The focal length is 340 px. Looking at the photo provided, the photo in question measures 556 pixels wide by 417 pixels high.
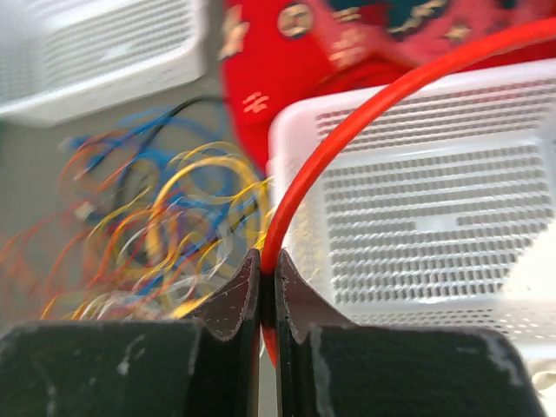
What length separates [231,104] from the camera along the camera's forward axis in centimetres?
44.2

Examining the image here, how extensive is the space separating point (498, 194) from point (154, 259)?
0.440 m

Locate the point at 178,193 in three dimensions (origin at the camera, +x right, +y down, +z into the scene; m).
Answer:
(-0.139, -0.025, 0.477)

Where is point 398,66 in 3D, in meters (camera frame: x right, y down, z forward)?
(0.150, -0.180, 0.420)

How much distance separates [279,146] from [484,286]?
28.0 cm

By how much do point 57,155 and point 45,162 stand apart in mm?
23

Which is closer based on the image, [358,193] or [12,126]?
[358,193]

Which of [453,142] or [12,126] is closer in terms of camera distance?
[453,142]

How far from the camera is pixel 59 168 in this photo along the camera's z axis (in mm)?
529

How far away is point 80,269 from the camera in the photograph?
48.6 centimetres

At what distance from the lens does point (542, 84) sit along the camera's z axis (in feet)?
1.109

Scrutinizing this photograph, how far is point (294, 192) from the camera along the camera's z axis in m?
0.103

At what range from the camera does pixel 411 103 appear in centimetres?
36.2

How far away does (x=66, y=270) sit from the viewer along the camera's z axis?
0.490m

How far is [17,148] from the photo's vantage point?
55.1cm

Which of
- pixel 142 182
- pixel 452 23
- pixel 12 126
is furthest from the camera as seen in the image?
pixel 12 126

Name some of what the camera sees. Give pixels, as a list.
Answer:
- red cable [365, 109]

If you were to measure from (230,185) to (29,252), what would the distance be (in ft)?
1.070
